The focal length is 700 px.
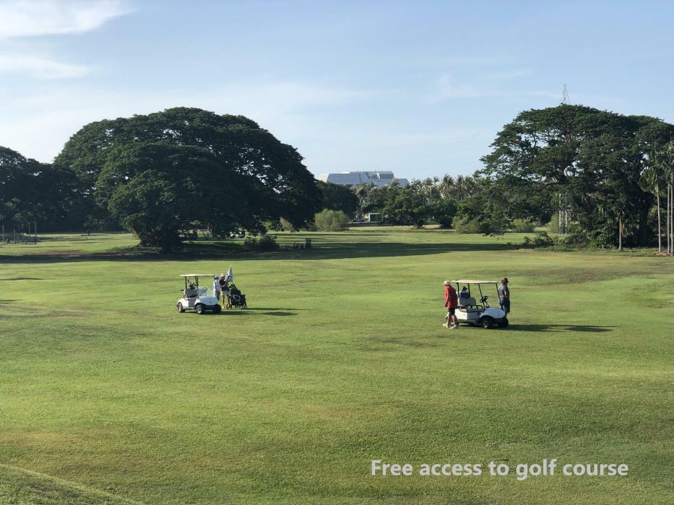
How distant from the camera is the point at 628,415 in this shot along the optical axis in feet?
44.1

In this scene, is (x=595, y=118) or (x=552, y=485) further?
(x=595, y=118)

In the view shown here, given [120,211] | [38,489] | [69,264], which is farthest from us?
[120,211]

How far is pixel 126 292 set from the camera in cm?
3731

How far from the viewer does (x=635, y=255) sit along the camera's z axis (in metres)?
63.2

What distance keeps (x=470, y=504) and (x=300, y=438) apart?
3548mm

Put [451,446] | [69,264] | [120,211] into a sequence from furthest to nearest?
[120,211], [69,264], [451,446]

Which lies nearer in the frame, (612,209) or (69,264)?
(69,264)

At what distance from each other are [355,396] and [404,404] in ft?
3.90

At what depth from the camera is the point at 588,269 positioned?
48500 millimetres

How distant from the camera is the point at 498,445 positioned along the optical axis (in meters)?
11.9

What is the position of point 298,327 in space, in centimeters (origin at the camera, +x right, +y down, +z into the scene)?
(-135, 265, 2458)

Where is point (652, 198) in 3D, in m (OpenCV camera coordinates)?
(33.39, -5.67, 73.94)

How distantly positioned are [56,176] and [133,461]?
73.9 m

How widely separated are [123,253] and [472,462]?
67061mm

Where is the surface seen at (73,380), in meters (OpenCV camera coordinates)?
(-6.24, 3.03, 16.59)

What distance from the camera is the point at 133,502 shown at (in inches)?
379

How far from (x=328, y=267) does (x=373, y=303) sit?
2134cm

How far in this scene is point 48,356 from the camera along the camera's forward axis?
768 inches

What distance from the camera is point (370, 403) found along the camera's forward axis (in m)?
14.4

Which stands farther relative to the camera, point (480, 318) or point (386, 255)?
point (386, 255)

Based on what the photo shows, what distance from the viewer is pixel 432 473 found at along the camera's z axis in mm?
10812

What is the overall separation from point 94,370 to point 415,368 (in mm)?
8127
